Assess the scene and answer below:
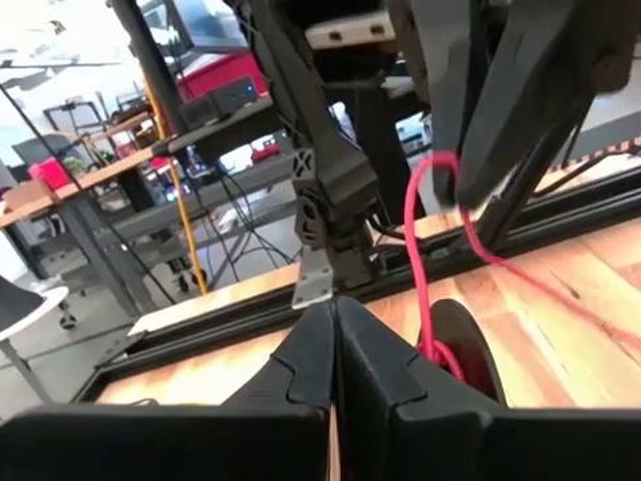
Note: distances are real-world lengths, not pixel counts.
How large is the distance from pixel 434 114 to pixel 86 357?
312.1 centimetres

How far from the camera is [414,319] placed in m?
0.427

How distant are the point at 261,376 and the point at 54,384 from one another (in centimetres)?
305.4

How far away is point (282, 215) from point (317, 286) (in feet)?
5.433

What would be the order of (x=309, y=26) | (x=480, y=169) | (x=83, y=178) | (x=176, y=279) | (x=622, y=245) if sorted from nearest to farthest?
(x=480, y=169)
(x=309, y=26)
(x=622, y=245)
(x=83, y=178)
(x=176, y=279)

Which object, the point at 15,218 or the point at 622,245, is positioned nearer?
the point at 622,245

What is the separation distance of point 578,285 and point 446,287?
0.118 metres

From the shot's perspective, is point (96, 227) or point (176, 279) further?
point (176, 279)

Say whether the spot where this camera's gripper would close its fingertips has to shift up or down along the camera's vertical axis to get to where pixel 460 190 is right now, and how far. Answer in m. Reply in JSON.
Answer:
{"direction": "up", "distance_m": 0.034}

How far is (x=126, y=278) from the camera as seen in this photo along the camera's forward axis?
2.497 metres

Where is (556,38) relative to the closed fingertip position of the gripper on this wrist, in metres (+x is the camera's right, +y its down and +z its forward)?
(0.060, -0.075, 0.011)

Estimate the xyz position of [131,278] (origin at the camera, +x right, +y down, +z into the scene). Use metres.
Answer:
(-1.128, 0.227, 2.508)

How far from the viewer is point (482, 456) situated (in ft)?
0.128

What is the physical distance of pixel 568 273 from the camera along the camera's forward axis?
40.3cm

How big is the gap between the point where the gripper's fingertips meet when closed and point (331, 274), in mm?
420

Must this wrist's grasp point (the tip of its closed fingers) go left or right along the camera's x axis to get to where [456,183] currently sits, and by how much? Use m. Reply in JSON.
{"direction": "right", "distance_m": 0.034}

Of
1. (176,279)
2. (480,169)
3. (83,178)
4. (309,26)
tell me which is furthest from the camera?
(176,279)

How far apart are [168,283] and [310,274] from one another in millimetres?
2646

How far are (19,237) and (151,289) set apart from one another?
1337mm

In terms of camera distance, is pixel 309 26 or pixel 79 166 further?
pixel 79 166

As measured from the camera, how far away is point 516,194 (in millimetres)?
452

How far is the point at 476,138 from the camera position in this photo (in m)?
0.122

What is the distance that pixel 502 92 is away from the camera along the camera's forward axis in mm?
123

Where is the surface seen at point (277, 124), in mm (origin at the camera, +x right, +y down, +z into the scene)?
(-84, -219, 821)

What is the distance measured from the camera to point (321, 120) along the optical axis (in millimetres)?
425

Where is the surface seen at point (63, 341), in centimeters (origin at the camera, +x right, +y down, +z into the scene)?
(-191.8, 75.2, 308.9)

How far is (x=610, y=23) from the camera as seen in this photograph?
0.130 metres
